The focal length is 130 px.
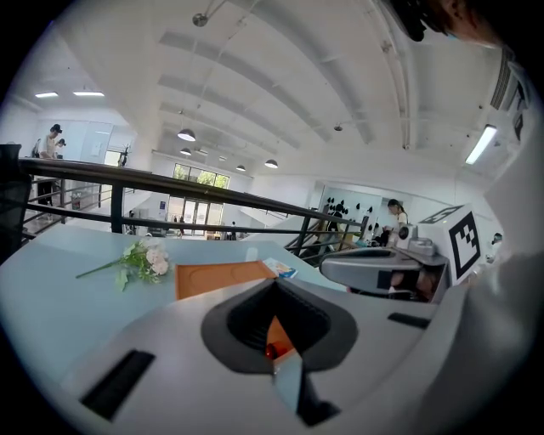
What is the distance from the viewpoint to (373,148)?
3.294m

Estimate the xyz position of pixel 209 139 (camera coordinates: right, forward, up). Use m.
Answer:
(-2.988, 5.168, 3.652)

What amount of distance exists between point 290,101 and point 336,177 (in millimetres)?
2915

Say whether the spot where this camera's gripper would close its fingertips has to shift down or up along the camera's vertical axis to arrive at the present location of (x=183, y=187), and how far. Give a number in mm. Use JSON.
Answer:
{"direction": "up", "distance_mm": 195}

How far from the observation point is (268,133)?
462.7cm

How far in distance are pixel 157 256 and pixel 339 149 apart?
17.981 ft

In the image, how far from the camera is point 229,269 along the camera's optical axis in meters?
0.314

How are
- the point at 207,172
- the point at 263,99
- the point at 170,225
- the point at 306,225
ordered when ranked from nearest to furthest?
the point at 170,225 < the point at 306,225 < the point at 263,99 < the point at 207,172

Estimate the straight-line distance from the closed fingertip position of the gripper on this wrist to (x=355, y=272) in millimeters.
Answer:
69

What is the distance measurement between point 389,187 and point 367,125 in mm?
1915

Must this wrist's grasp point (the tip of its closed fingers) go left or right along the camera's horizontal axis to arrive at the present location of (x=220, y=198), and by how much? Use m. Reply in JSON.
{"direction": "left", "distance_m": 0.294}

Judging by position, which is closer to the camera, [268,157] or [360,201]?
[360,201]

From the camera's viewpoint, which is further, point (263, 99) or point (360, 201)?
point (360, 201)

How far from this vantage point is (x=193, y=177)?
573.2 centimetres

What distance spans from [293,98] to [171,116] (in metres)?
4.436

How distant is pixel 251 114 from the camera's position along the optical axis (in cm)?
365.1

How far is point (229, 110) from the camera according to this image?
324.5 centimetres

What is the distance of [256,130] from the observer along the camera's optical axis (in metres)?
4.497

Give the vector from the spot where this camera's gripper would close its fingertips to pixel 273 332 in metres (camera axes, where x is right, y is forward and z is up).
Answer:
(-0.007, 0.082, -0.165)

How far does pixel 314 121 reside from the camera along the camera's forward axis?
337.0cm

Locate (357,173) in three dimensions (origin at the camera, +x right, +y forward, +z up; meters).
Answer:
(2.852, 3.743, 1.454)

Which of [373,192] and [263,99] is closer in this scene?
[263,99]

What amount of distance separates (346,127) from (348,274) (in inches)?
180.25

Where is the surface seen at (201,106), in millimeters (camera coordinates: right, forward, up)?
(-2356, 3100, 3630)

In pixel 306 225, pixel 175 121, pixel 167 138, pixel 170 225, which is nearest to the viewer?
pixel 170 225

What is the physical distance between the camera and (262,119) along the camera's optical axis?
12.881ft

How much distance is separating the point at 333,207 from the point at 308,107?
435.3cm
